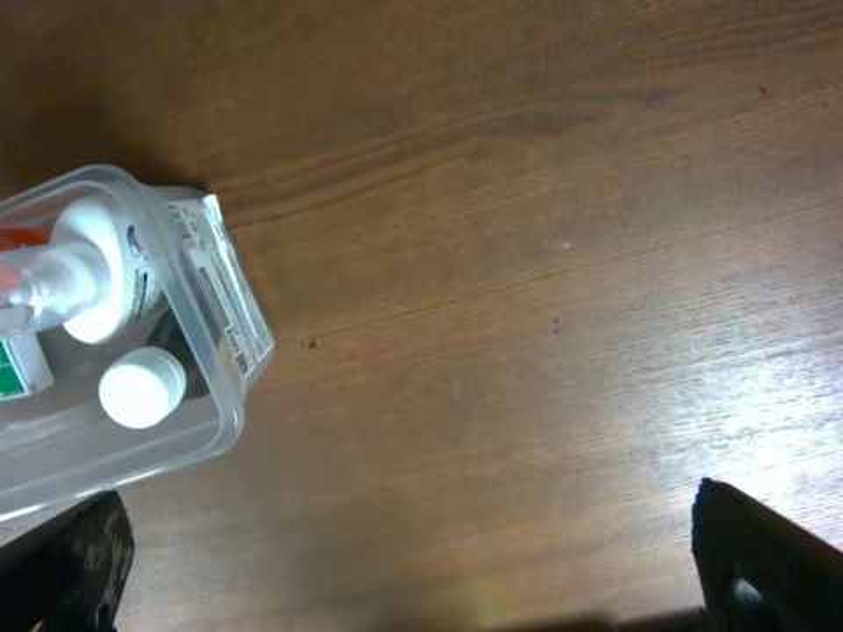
Along the approach axis, how far is the white cap @ [141, 388] ahead of the jaws (centimeters)? A rough figure will do. Return JSON.
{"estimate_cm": 12}
right of the claw: the white cap @ [141, 388]? Return JSON.
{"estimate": false}
